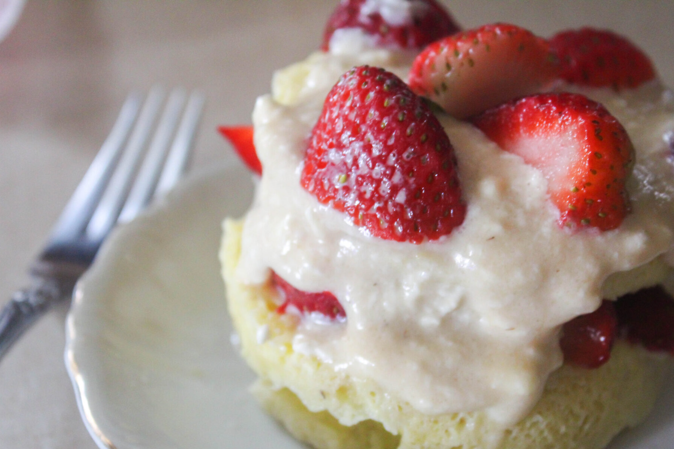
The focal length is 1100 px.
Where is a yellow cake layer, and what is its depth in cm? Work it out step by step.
Pixel: (423, 434)
Opposite edges: (242, 355), (638, 422)
Span in the image = √((638 − 242)² + (422 − 355)²) = 402 px
True span ≈ 7.1 cm
Depth = focal length × true span / span in the image = 1100 × 7.1 / 402 = 19.4 cm
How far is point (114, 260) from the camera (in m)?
0.237
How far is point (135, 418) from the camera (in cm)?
20.0
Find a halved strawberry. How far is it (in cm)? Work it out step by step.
Pixel: (384, 159)
Opposite edges: (334, 86), (438, 237)
Span in the image = √((438 − 334)² + (237 − 86)²) = 183 px
True span ≈ 3.0 cm
Depth = focal length × true span / span in the image = 1100 × 3.0 / 183 = 18.0 cm
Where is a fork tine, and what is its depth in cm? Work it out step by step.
Pixel: (124, 169)
Opposite edges: (94, 239), (160, 87)
Span in the image = √((160 − 94)² + (239 − 87)²) = 166 px
True span ≈ 4.2 cm
Depth = focal length × true span / span in the image = 1100 × 4.2 / 166 = 27.8 cm
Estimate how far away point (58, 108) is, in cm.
35.8
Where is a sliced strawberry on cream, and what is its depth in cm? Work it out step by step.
Pixel: (568, 154)
Opposite edges: (511, 102), (628, 208)
Span in the image = √((628 − 511)² + (208 − 102)²) = 158 px
True span ≈ 2.6 cm
Depth = focal length × true span / span in the image = 1100 × 2.6 / 158 = 18.1 cm
